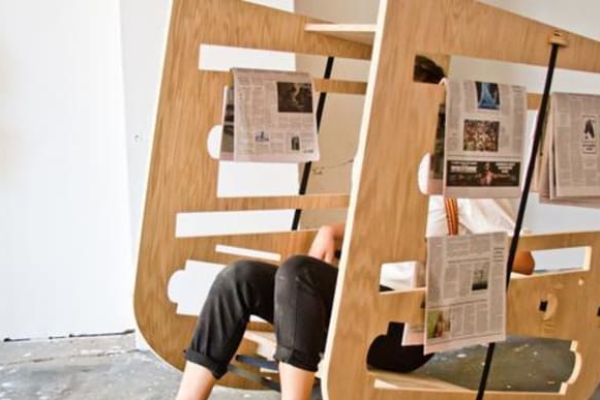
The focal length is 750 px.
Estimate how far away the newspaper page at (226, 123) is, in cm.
175.0
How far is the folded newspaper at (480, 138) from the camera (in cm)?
138.9
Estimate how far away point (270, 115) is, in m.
1.807
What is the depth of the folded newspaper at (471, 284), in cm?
143.6
